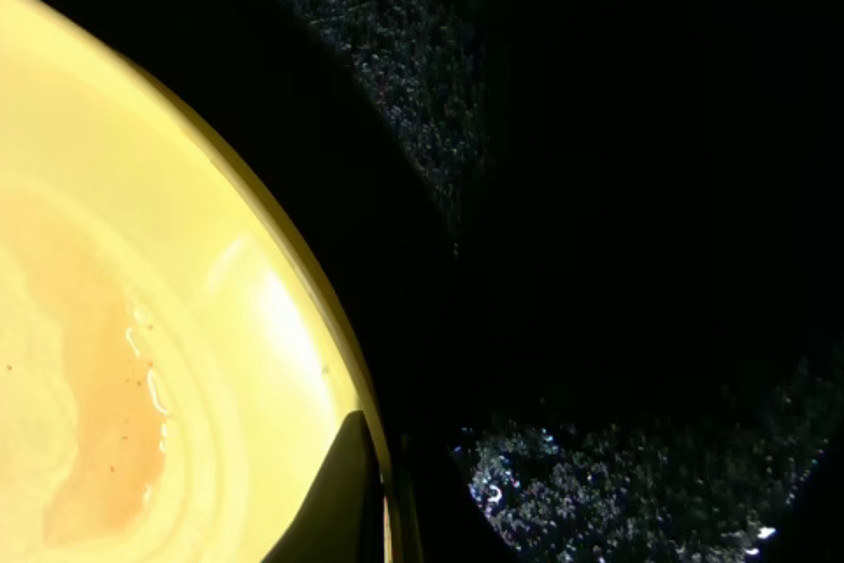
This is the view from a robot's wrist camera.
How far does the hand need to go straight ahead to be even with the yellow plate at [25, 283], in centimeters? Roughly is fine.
2
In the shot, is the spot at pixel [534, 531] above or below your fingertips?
below
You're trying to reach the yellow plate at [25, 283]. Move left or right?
left
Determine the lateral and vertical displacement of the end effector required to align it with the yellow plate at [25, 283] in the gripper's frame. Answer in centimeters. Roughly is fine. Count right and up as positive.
-7, 2
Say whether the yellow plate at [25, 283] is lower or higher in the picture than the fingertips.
higher
